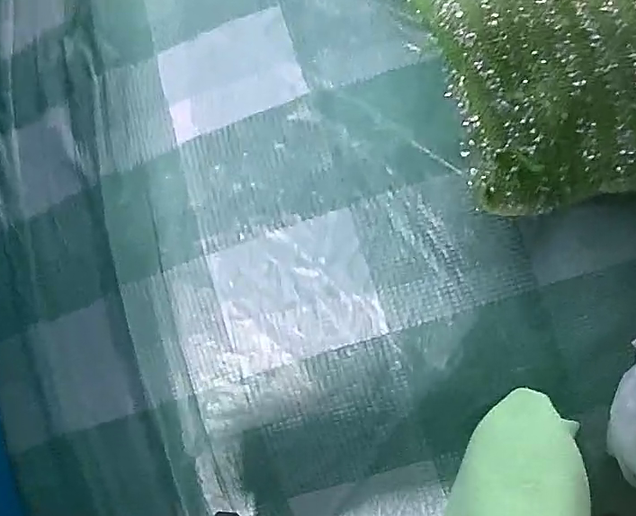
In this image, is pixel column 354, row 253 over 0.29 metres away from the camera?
no
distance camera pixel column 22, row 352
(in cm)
Pixel column 22, row 352 sits about 13.7 centimetres away.
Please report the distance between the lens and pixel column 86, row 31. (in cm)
It's 14.5 centimetres away.
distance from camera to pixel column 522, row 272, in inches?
4.4 inches or so.
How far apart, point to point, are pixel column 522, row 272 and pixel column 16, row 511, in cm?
14.9 centimetres or so.
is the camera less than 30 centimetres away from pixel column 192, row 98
yes
